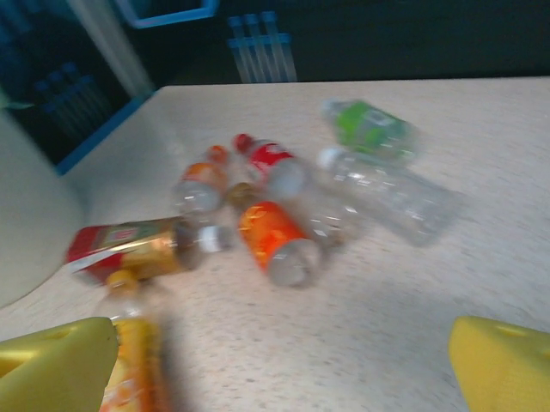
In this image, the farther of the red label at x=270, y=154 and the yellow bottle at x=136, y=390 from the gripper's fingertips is the red label.
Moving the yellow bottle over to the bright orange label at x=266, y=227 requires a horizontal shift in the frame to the right.
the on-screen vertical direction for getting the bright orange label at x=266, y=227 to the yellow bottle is down
